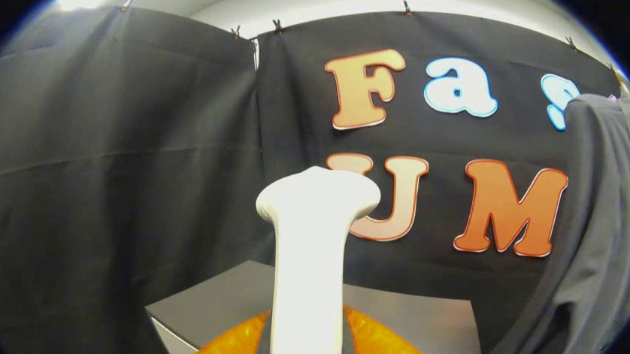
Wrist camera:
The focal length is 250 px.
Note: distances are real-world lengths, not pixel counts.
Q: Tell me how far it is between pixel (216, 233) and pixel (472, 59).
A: About 107.4 cm, straight-line.
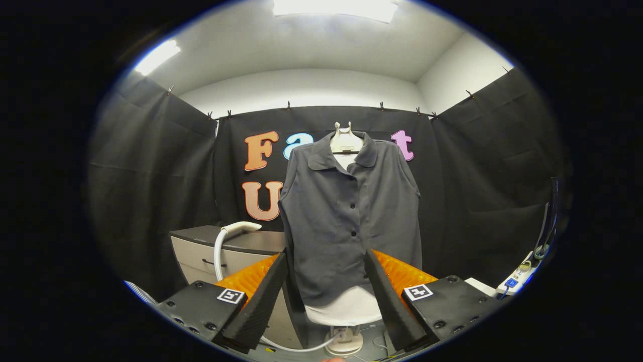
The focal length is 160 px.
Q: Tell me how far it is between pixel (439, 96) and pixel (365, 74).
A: About 120.3 cm, straight-line.
